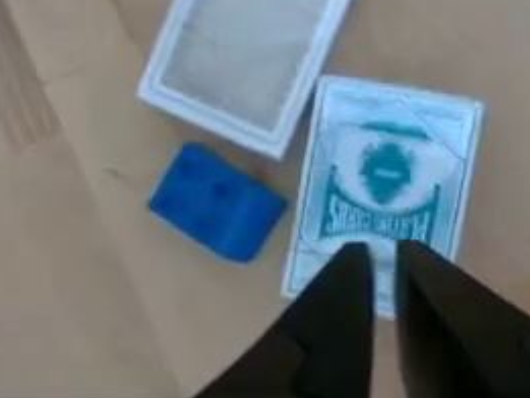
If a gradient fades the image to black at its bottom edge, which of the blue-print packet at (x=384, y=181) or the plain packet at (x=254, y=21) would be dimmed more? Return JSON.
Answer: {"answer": "the blue-print packet"}
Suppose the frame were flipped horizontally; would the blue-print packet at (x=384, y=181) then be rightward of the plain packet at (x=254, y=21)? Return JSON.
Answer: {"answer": "no"}
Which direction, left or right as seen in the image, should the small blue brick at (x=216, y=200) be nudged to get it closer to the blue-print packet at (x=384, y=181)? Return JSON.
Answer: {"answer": "right"}
